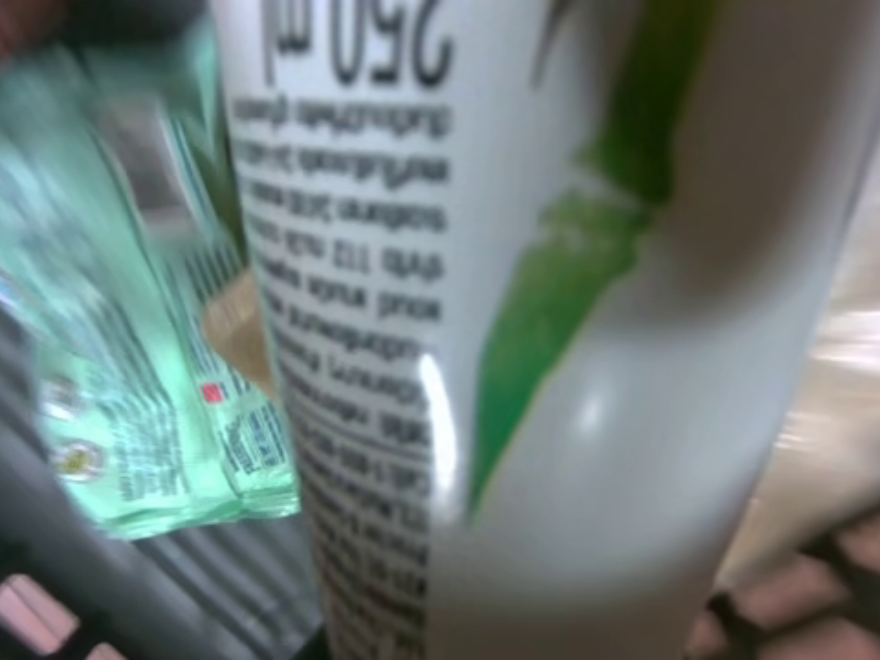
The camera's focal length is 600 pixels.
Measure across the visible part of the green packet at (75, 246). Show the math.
Real size: about 13.0 cm
Edges: (41, 58), (130, 538)
Size in the image = sqrt((130 - 41)^2 + (538 - 58)^2) = 488 px
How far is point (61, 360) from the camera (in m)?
0.155
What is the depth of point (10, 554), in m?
0.191
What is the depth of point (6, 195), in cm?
13.5
